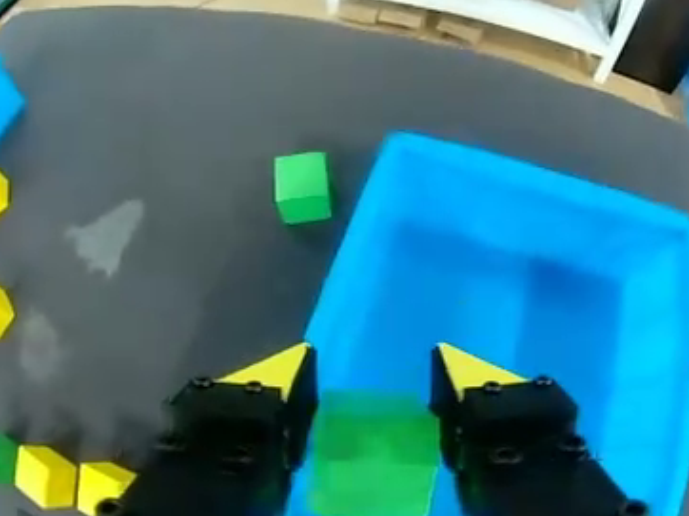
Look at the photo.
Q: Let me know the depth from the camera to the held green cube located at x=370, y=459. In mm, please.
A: 103 mm
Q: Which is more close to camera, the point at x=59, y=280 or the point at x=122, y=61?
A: the point at x=59, y=280
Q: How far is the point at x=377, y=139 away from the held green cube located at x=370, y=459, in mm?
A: 214 mm
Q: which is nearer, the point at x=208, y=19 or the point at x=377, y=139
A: the point at x=377, y=139
